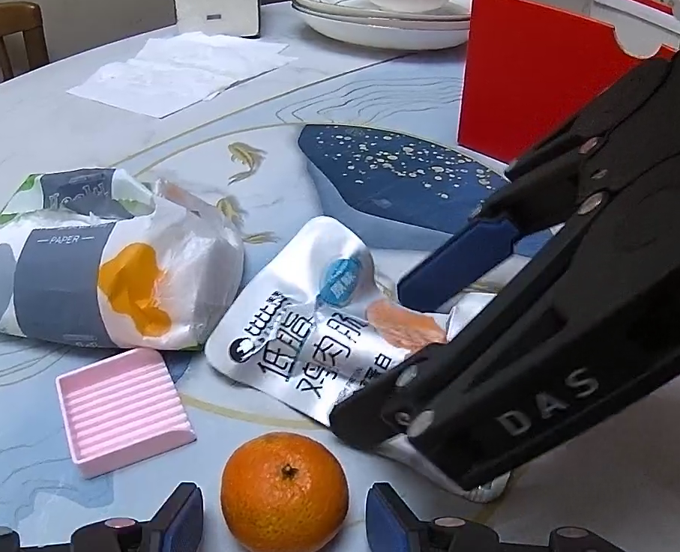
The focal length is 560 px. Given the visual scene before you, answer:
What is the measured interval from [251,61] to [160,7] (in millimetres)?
969

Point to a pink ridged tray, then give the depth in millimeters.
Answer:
(123, 410), 185 millimeters

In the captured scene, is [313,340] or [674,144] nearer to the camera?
[674,144]

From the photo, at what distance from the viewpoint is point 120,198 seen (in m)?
0.198

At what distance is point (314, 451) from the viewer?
142 millimetres

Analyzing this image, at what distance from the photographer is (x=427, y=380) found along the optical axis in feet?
0.422

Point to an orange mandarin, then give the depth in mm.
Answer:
(284,494), 130 mm

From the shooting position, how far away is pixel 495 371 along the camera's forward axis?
0.105 m

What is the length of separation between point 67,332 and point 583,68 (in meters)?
0.293

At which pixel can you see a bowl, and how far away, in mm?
[391, 2], 502 mm

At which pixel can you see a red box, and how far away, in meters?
[537,70], 0.303 meters

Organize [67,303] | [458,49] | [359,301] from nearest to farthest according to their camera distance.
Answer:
[67,303], [359,301], [458,49]

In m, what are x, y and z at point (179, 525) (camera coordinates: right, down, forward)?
(-0.036, 0.056, 0.114)

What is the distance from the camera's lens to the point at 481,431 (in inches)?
4.09

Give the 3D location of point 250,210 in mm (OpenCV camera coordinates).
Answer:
(-47, -35, 293)

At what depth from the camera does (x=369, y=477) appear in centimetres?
17.2

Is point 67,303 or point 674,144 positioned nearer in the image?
point 674,144

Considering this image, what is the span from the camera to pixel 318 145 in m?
0.354

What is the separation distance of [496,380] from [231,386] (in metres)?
0.124

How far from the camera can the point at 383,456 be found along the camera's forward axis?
176 mm

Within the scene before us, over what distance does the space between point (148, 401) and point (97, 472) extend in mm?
33

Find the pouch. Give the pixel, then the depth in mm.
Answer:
(301, 343), 193 mm

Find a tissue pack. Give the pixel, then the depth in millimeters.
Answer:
(103,264), 189 millimeters
